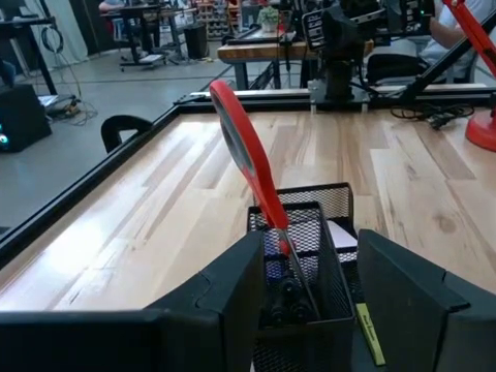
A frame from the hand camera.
Compute the distance along the gripper's forward axis from the finger tips to the scissors at column 238, row 117. I need it in centimetres.
Answer:
I'd say 8.7 centimetres.
Relative to the hand, does the scissors at column 238, row 117 fall on the left or right?
Answer:
Left, as far as I can tell.
In the hand cam, gripper up or down to aim squarely at the scissors at column 238, row 117?
Answer:
Should be up.
